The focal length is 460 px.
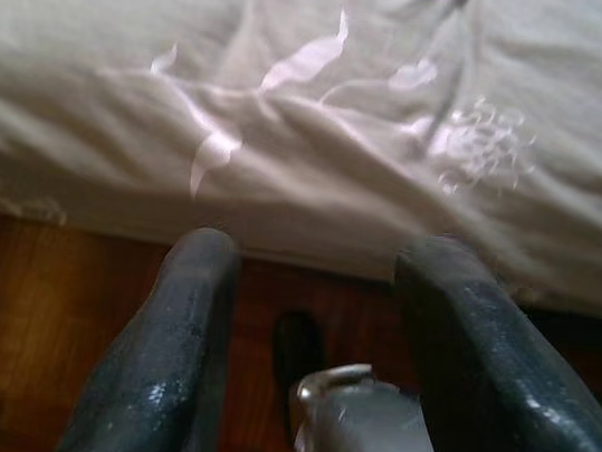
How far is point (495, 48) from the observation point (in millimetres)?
250

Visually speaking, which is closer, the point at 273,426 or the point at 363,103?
the point at 363,103

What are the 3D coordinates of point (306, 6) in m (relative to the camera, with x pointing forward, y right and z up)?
(0.248, 0.003, 0.122)

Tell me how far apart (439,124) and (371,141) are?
39 millimetres

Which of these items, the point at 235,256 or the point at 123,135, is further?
the point at 123,135

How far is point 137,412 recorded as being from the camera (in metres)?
0.052

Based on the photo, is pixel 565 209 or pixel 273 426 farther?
pixel 273 426

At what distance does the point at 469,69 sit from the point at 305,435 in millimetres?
267

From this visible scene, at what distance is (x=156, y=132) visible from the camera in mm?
246

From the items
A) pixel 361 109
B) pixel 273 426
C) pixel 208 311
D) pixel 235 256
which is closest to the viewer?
pixel 208 311

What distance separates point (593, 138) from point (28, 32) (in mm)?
315

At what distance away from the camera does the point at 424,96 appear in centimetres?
24.6

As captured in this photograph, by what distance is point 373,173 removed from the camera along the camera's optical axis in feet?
0.814

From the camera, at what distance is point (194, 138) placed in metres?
0.246

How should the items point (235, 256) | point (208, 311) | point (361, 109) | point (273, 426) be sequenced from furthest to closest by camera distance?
1. point (273, 426)
2. point (361, 109)
3. point (235, 256)
4. point (208, 311)

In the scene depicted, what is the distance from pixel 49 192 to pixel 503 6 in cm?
30.6

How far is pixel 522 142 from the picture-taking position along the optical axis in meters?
0.247

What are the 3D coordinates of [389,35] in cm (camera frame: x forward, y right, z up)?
(24.7, 4.8, 10.5)

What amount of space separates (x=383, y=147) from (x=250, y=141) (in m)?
0.073

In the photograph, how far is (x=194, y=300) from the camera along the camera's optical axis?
0.219ft

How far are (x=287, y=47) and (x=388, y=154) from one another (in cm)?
8.1

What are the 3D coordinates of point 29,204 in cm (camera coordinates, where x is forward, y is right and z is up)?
(34.0, -21.3, 1.7)

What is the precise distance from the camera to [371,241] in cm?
27.2
